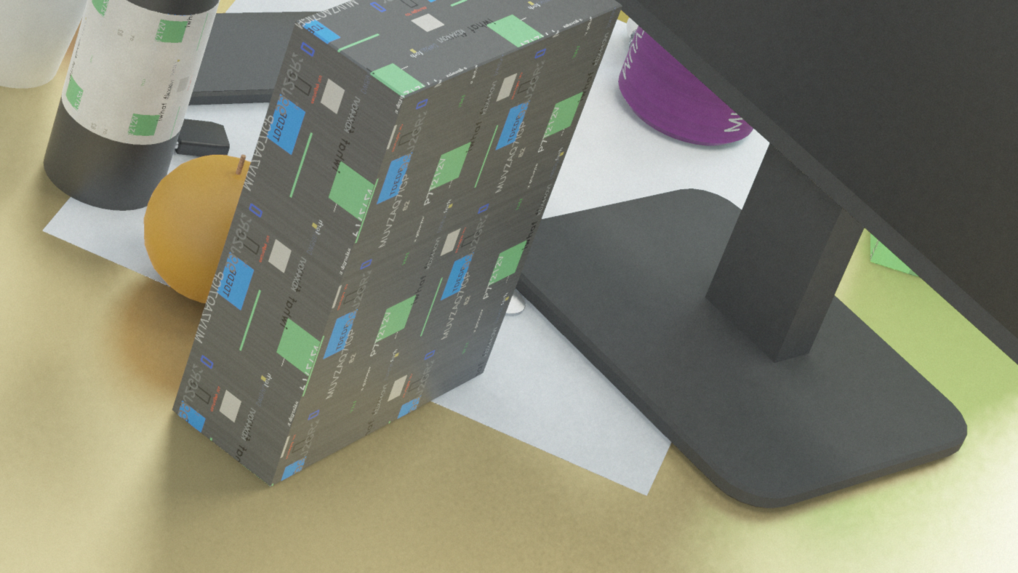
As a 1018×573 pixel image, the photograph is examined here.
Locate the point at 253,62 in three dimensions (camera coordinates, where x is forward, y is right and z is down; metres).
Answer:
(1.817, -0.134, -0.117)

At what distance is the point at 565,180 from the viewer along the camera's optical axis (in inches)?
72.15

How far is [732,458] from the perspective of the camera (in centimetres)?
165.7

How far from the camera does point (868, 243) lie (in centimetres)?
187.5

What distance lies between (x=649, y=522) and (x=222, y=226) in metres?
0.24

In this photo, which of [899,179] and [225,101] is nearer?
[899,179]

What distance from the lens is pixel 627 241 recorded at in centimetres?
178.4

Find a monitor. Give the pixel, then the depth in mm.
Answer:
(763, 288), 1731 mm

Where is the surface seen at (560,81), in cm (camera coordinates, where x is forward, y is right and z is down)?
(154.6, 2.3, -9.1)

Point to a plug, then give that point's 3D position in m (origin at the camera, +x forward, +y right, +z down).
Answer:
(202, 139), at (1.742, -0.154, -0.074)

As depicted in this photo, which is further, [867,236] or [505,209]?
[867,236]

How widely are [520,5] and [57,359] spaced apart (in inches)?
10.55

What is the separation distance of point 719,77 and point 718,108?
6.66 inches

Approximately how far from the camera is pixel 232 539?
1512mm

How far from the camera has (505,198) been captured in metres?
1.57

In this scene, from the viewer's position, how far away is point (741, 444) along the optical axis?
166.9cm

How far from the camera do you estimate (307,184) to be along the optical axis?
1.48 m

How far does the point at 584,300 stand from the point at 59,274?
0.27m
